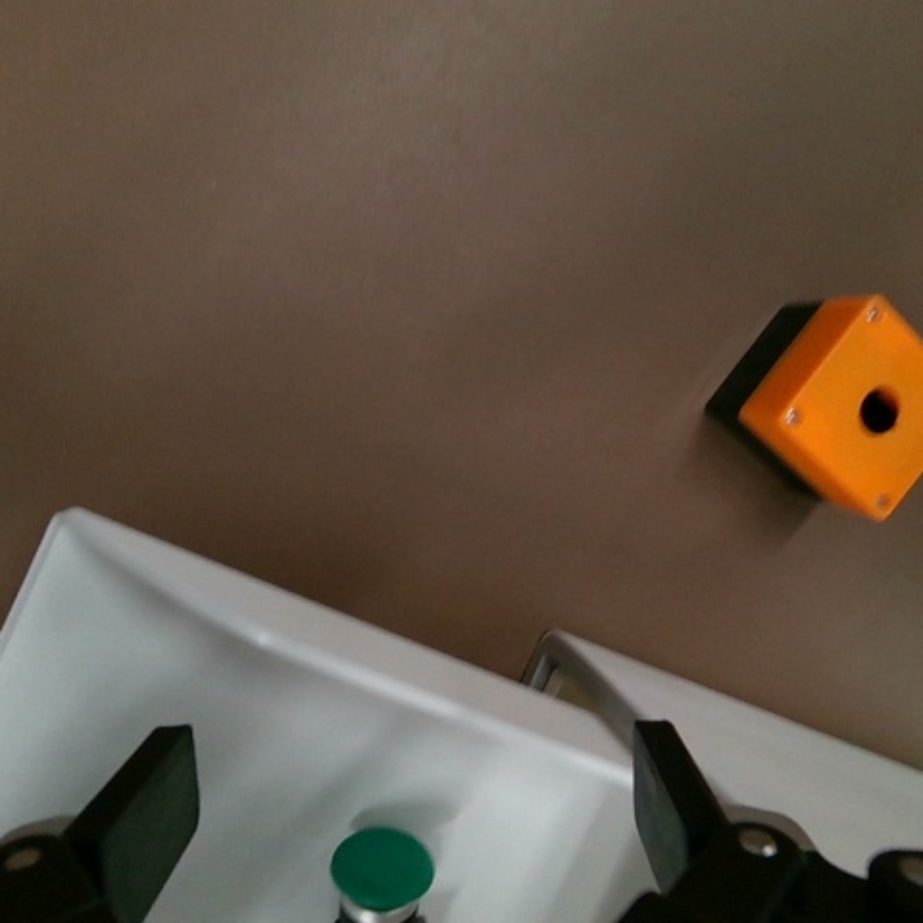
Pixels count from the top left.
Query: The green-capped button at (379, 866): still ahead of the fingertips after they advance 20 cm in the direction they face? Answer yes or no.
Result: No
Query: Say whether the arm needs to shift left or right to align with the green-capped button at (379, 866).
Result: Left
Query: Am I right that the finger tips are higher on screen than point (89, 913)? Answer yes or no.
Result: Yes
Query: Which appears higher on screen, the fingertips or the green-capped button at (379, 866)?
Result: The fingertips
